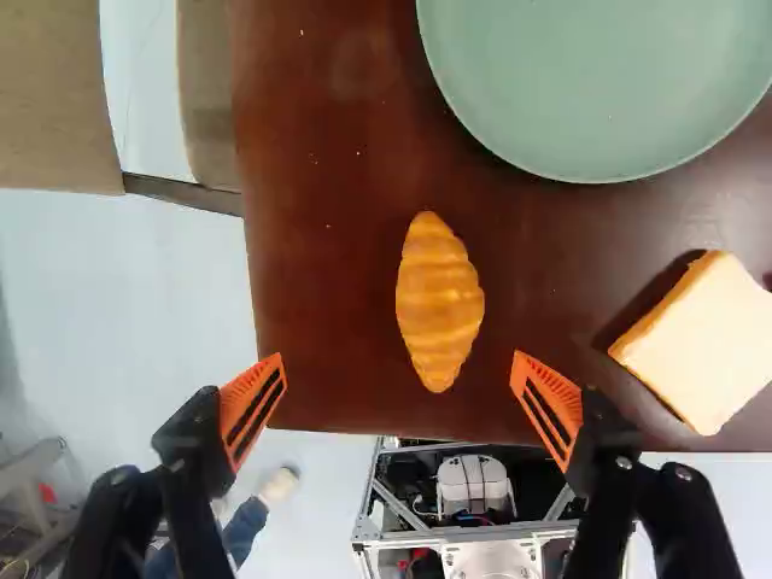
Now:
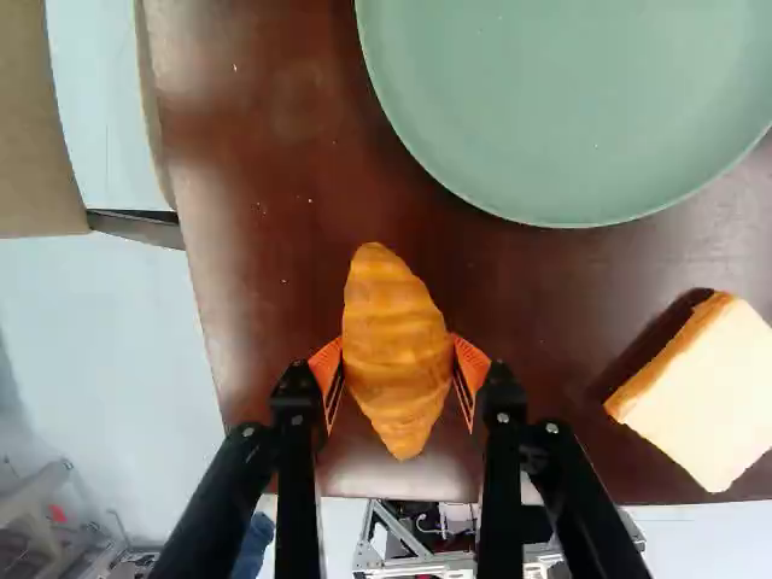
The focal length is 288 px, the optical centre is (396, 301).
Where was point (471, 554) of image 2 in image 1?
[470, 530]
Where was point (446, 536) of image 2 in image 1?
[442, 517]
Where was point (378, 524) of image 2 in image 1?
[376, 500]
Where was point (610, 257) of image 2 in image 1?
[618, 215]
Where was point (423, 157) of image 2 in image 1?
[464, 115]
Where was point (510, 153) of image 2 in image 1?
[538, 117]
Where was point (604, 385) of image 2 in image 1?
[607, 335]
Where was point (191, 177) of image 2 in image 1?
[252, 127]
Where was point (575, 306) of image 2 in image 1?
[586, 259]
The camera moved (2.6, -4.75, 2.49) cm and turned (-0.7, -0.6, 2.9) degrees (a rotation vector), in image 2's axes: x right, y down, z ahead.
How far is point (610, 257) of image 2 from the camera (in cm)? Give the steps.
In image 1: (618, 215)
Lens distortion: small
With the camera's turn undone = (618, 215) rotated by (0.7, 0.6, -2.9) degrees = (619, 199)
Disparity in y = 199 − 257 = -58 px
Pixels from centre = 199 − 301 = -102 px
Depth = (focal length × move down − pixels from centre × move ahead) / disparity = (288 × (-4.75) − (-102) × 2.49) / (-58) = (-1368 − (-253.98)) / (-58) = -1114.02 / (-58) = 19.2 cm
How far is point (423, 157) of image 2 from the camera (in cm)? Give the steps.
In image 1: (464, 115)
Lens distortion: small
With the camera's turn undone = (464, 115) rotated by (0.7, 0.6, -2.9) degrees = (458, 106)
Disparity in y = 106 − 157 = -51 px
Pixels from centre = 106 − 301 = -195 px
Depth = (focal length × move down − pixels from centre × move ahead) / disparity = (288 × (-4.75) − (-195) × 2.49) / (-51) = (-1368 − (-485.55)) / (-51) = -882.45 / (-51) = 17.3 cm
